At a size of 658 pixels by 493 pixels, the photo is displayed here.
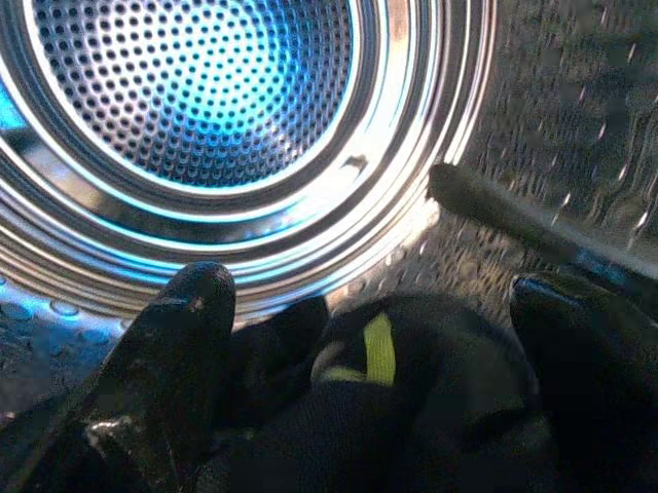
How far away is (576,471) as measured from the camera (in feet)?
0.255

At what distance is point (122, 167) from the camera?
0.440m

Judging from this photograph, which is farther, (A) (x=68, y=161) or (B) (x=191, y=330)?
(A) (x=68, y=161)

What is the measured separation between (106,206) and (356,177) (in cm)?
28.4

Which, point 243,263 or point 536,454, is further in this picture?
point 243,263

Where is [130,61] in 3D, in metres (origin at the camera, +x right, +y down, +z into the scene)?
(-0.205, -0.187, 0.422)

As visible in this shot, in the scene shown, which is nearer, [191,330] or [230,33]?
[191,330]

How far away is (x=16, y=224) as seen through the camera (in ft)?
1.232

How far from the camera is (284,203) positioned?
518mm

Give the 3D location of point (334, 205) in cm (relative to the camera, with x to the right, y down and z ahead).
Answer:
(0.3, -4.9, 52.5)

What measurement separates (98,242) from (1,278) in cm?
8.2

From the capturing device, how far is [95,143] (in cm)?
42.1

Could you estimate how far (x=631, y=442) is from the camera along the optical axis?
0.062m

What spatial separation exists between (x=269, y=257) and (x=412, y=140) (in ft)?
0.740

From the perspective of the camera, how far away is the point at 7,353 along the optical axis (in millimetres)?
316

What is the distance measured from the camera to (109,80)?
1.372 feet

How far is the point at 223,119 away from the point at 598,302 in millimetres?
463

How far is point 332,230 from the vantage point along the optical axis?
517 mm

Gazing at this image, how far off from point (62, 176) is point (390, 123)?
36.1cm

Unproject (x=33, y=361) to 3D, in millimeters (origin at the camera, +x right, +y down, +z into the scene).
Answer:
(-232, 90, 323)

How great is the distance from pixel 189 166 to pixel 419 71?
0.957ft
